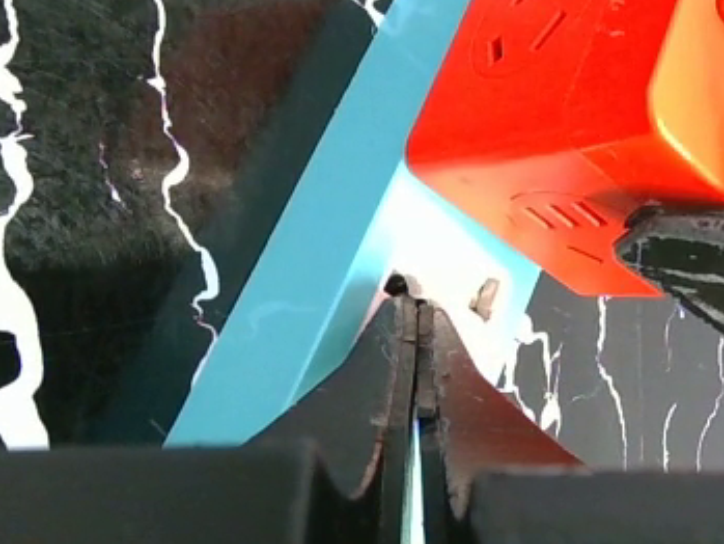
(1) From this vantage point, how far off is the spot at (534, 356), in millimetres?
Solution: Close to 231 mm.
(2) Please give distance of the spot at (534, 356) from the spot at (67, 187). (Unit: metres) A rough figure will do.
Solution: 0.14 m or so.
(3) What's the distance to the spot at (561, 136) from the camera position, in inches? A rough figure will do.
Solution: 5 in from the camera.
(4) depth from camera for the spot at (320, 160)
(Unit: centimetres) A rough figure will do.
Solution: I'd say 17 cm.
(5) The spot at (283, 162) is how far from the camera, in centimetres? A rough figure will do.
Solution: The depth is 17 cm.
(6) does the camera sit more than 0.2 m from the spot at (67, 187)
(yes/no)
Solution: No.
